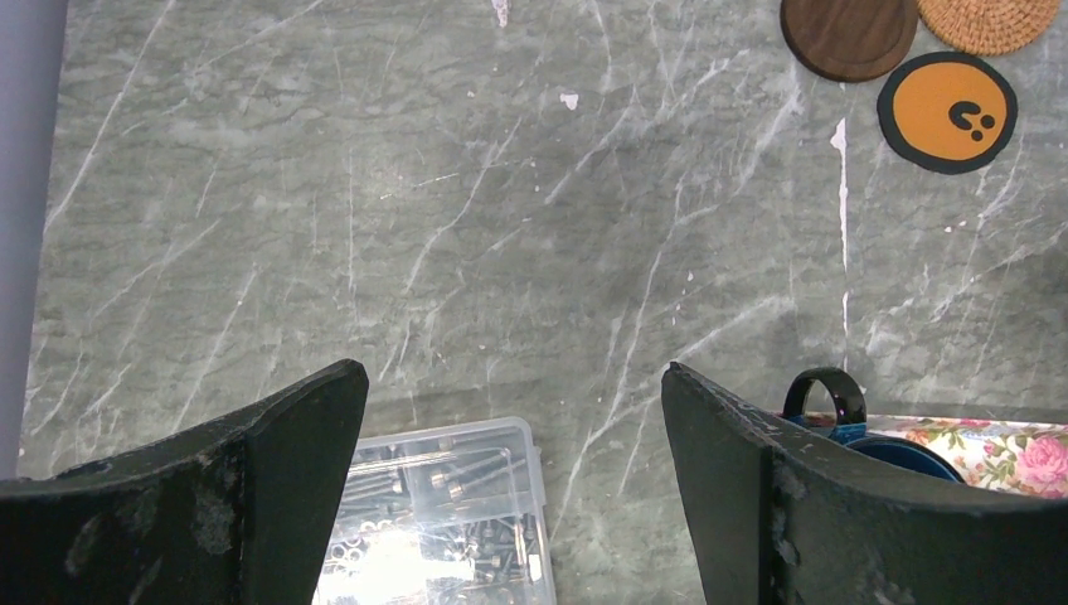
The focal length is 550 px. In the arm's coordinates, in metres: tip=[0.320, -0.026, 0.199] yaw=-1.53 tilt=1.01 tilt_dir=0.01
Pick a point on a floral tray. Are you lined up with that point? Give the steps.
Floral tray: at (1006, 456)
Spot straight below the gripper: (509, 372)
Offset right in the picture ≈ 0.311 m
Offset up in the picture ≈ -0.050 m
Picture right, in the arm's axes = (cos(yaw), sin(yaw)) = (cos(-1.53), sin(-1.53)) = (0.041, -0.999)
Picture up, in the arm's axes = (-sin(yaw), cos(yaw)) = (0.999, 0.041)
Move = offset right · picture right + offset up · picture up = 0.311 · (0.041, -0.999) + (-0.050) · (0.999, 0.041) = (-0.037, -0.313) m
Target = tip + move = (0.320, -0.026) + (-0.037, -0.313) = (0.283, -0.339) m
Length of the move = √((-0.037)² + (-0.313)²) = 0.315 m
Lined up (within 0.02 m)? 0.315 ≥ 0.02, so no
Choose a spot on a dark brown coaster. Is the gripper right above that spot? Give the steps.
Dark brown coaster: at (850, 37)
Spot straight below the gripper: (509, 372)
Offset right in the picture ≈ 0.220 m
Offset up in the picture ≈ 0.220 m
Picture right, in the arm's axes = (cos(yaw), sin(yaw)) = (cos(-1.53), sin(-1.53)) = (0.041, -0.999)
Picture up, in the arm's axes = (-sin(yaw), cos(yaw)) = (0.999, 0.041)
Move = offset right · picture right + offset up · picture up = 0.220 · (0.041, -0.999) + 0.220 · (0.999, 0.041) = (0.229, -0.211) m
Target = tip + move = (0.320, -0.026) + (0.229, -0.211) = (0.549, -0.237) m
Length of the move = √(0.229² + (-0.211)²) = 0.311 m
Lined up (within 0.02 m)? 0.311 ≥ 0.02, so no
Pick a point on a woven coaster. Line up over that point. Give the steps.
Woven coaster: at (984, 25)
Spot straight below the gripper: (509, 372)
Offset right in the picture ≈ 0.311 m
Offset up in the picture ≈ 0.231 m
Picture right, in the arm's axes = (cos(yaw), sin(yaw)) = (cos(-1.53), sin(-1.53)) = (0.041, -0.999)
Picture up, in the arm's axes = (-sin(yaw), cos(yaw)) = (0.999, 0.041)
Move = offset right · picture right + offset up · picture up = 0.311 · (0.041, -0.999) + 0.231 · (0.999, 0.041) = (0.244, -0.301) m
Target = tip + move = (0.320, -0.026) + (0.244, -0.301) = (0.564, -0.327) m
Length of the move = √(0.244² + (-0.301)²) = 0.387 m
Already lined up (within 0.02 m)? 0.387 ≥ 0.02, so no
